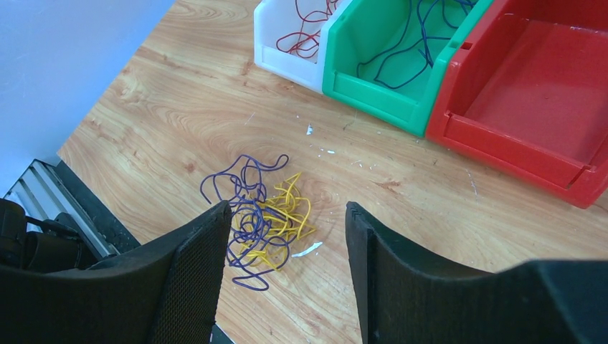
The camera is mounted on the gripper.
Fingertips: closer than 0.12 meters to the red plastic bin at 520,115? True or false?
false
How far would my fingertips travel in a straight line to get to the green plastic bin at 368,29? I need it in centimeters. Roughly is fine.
26 centimeters
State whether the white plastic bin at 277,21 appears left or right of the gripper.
left
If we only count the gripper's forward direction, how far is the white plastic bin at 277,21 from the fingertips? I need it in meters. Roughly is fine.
0.31 meters
